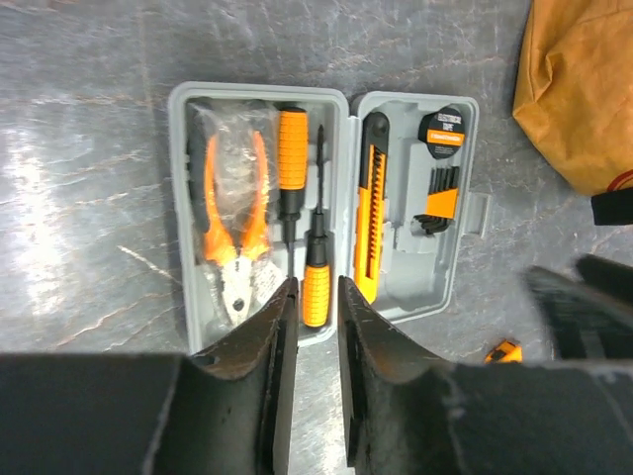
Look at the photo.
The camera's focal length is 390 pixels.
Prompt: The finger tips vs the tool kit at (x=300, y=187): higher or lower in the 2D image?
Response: In the 2D image, the finger tips appear lower than the tool kit at (x=300, y=187).

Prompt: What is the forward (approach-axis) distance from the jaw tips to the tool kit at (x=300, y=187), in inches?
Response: Depth-wise, along the approach, the tool kit at (x=300, y=187) lies in front of the fingers by 5.0 inches.

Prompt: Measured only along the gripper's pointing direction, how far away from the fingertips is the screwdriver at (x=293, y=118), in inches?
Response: The approach-axis offset between the TCP and the screwdriver at (x=293, y=118) is 5.8 inches.

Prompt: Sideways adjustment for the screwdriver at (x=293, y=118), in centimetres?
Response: The lateral shift required before the jaws line up with the screwdriver at (x=293, y=118) is 1.7 centimetres left.

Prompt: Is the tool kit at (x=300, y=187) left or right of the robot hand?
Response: Measured against the claw, the tool kit at (x=300, y=187) lies left.

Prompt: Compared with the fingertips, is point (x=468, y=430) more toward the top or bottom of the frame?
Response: Point (x=468, y=430) is closer to the bottom edge than the fingertips.

